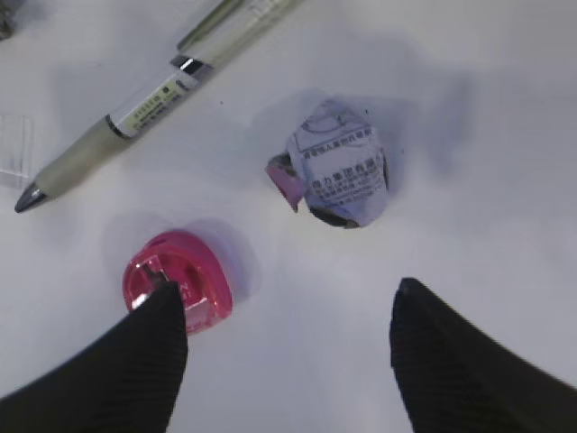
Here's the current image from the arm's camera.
Prompt: depth from camera for the surface at [69, 102]
(in cm)
Response: 17.1 cm

Prompt: For this image, determine the depth of the grey pen seen at [136, 118]. (in cm)
Response: 16.2 cm

Prompt: Find the distance between the paper ball seen at [341, 177] and the camera. (in cm)
Response: 15.2 cm

